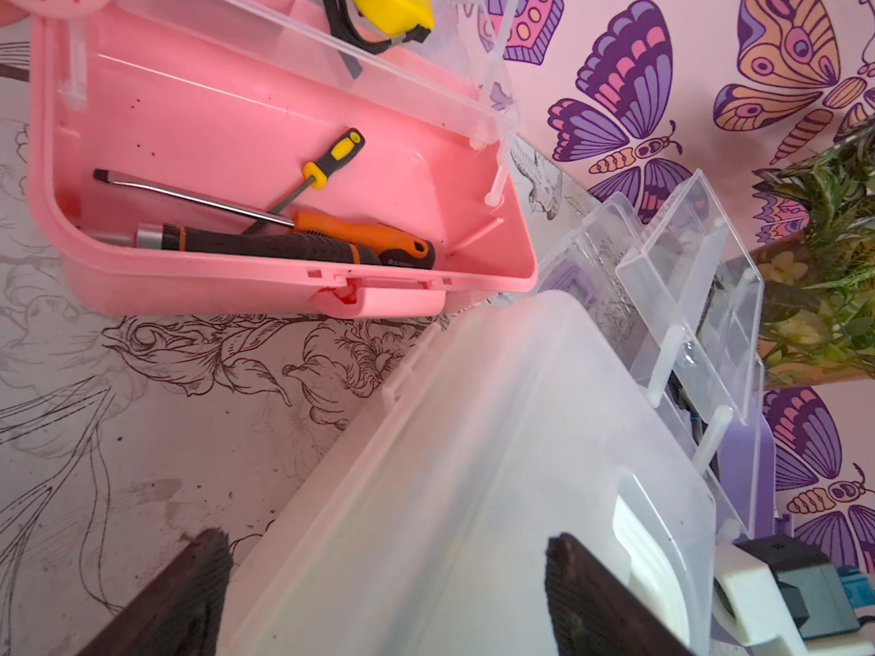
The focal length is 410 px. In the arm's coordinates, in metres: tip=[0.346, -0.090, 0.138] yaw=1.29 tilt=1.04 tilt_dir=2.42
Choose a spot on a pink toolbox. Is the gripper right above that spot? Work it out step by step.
Pink toolbox: at (238, 116)
Where the gripper would land: (230, 537)
Error right in the image ~ -0.032 m
Error up in the image ~ 0.228 m
Image right, in the arm's axes = (cos(yaw), sin(yaw)) = (cos(1.29), sin(1.29)) = (0.277, 0.961)
Image up, in the arm's axes = (-sin(yaw), cos(yaw)) = (-0.961, 0.277)
Move = error right * image right + error up * image up = -0.032 * (0.277, 0.961) + 0.228 * (-0.961, 0.277) = (-0.228, 0.032) m
Target = tip + move = (0.346, -0.090) + (-0.228, 0.032) = (0.118, -0.058) m
Distance to move = sqrt((-0.228)**2 + 0.032**2) = 0.230 m
Lined up (within 0.02 m)? 0.230 >= 0.02, so no
